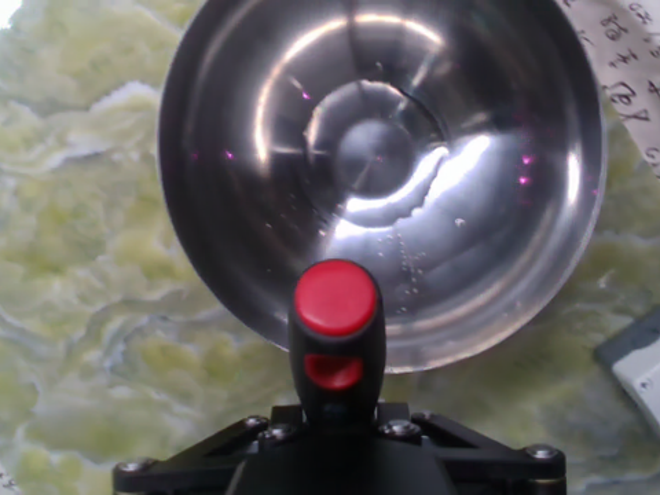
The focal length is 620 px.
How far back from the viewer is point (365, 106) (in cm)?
49.5

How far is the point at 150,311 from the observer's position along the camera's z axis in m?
0.539

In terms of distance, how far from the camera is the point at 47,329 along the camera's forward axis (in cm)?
54.5

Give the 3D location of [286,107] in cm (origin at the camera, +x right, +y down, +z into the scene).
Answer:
(-3.1, -10.1, 44.9)

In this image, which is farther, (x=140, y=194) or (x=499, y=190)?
(x=140, y=194)

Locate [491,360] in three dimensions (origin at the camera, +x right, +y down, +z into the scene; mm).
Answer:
(139, 98, 533)

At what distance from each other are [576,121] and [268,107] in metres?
0.206

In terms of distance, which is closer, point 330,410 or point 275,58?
point 330,410

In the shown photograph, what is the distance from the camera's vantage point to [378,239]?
507 mm

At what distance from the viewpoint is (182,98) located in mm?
397

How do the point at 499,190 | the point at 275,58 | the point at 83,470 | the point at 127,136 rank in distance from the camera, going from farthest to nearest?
the point at 83,470
the point at 127,136
the point at 499,190
the point at 275,58

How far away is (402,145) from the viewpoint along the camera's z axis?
1.650 ft

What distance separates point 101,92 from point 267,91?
16.7cm

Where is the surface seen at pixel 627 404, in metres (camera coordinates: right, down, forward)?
(0.258, 0.136, 0.534)

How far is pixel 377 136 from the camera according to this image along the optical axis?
19.80 inches

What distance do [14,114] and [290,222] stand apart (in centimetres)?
25.0

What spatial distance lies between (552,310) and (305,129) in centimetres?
25.7

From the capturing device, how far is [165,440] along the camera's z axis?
21.79 inches

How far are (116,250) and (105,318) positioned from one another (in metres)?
0.059

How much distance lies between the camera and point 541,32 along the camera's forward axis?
0.385m

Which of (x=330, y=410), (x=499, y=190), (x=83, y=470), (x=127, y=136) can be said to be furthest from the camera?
(x=83, y=470)

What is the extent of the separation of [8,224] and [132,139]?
12.8 centimetres
